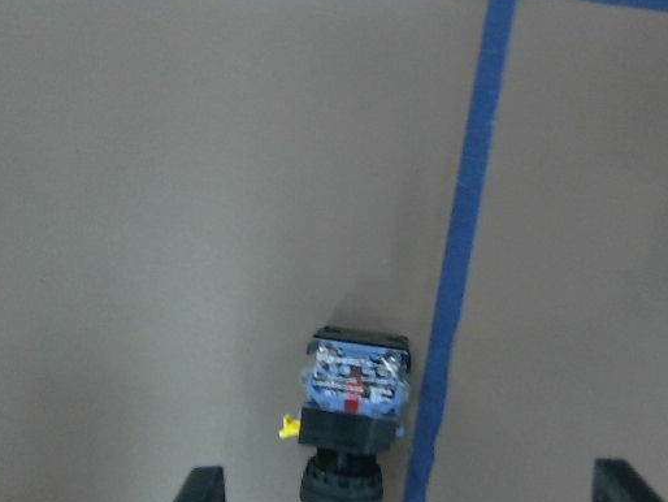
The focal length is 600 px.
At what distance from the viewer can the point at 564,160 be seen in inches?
8.44

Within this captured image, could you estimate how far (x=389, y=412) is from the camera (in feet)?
0.646

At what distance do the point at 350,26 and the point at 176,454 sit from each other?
0.176 meters

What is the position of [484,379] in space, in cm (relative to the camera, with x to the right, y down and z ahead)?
(5.6, 4.8, 22.1)

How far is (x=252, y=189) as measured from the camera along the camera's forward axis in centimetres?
22.9

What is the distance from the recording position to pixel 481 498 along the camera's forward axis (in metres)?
0.224

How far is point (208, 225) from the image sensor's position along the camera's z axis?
231 millimetres

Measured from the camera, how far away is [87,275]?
238mm

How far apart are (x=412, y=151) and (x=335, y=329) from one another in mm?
71

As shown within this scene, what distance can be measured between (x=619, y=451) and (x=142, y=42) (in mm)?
234

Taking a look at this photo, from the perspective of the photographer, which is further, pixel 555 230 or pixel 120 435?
pixel 120 435

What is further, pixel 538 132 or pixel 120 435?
pixel 120 435

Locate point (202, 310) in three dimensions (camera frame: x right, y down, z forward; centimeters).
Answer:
(-5.0, 2.3, 23.3)

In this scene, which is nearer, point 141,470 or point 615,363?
point 615,363

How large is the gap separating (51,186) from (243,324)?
92mm

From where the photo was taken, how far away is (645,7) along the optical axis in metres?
0.208

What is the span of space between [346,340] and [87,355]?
0.108m

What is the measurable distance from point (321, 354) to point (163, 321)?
2.84 inches

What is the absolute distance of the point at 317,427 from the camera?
7.79 inches

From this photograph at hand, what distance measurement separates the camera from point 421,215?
22.1 cm

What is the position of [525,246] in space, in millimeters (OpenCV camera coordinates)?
(70, -2, 217)
